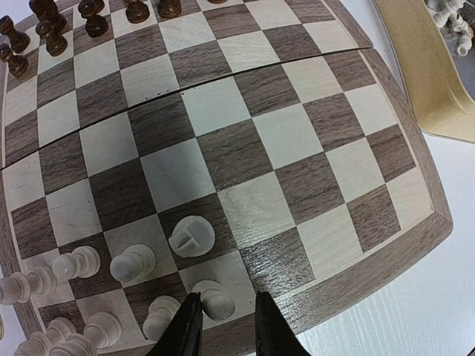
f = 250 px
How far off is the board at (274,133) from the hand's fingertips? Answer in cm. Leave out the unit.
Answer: 8.5
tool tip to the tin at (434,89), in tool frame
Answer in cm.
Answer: right by 15.1, up by 8.5, forward by 9.0
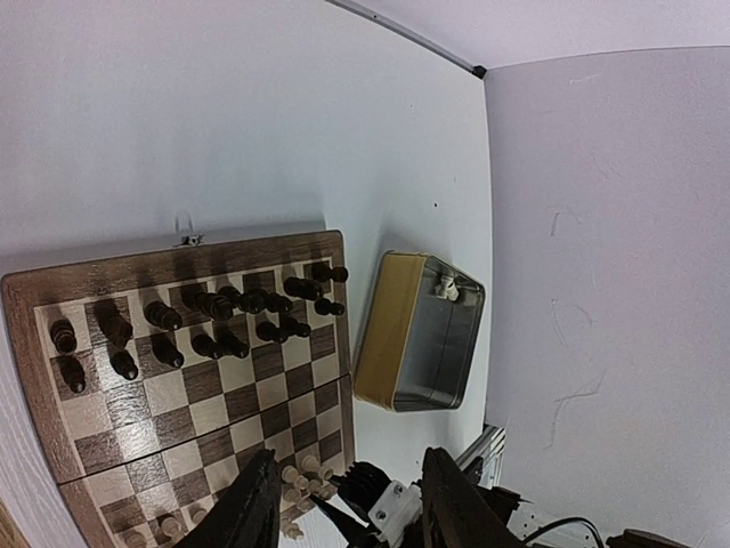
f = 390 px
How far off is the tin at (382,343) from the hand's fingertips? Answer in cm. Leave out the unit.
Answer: 32.8
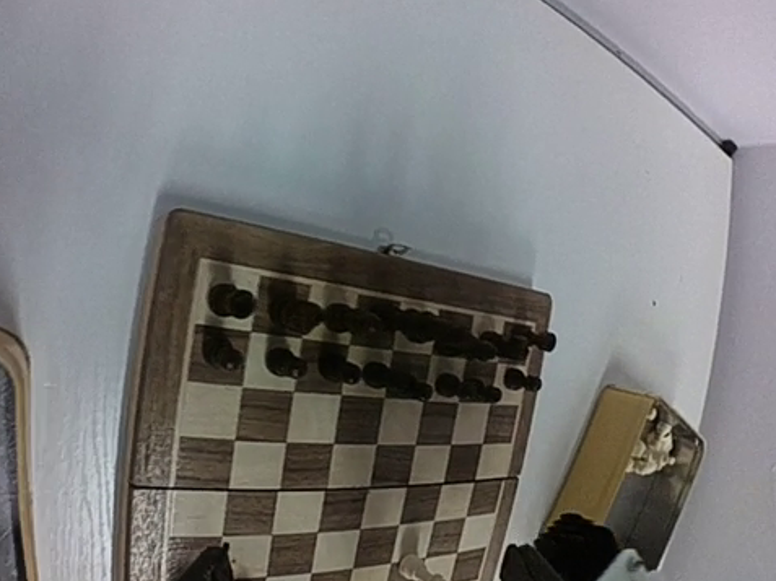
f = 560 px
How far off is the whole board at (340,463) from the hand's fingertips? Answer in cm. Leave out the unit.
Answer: 23.4
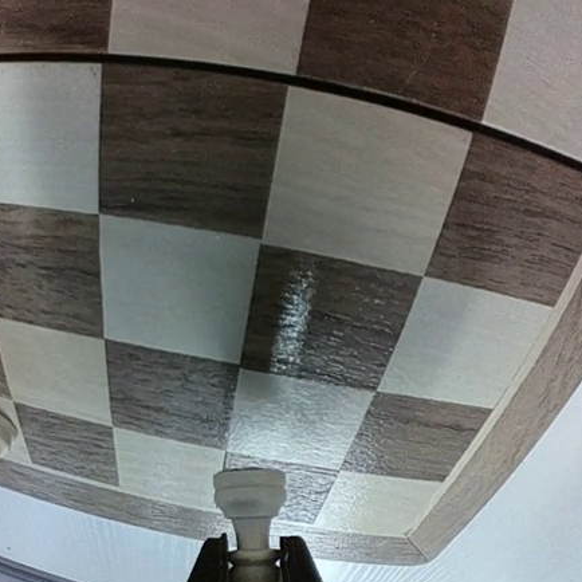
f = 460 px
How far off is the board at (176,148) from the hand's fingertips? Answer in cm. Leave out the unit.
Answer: 8.5
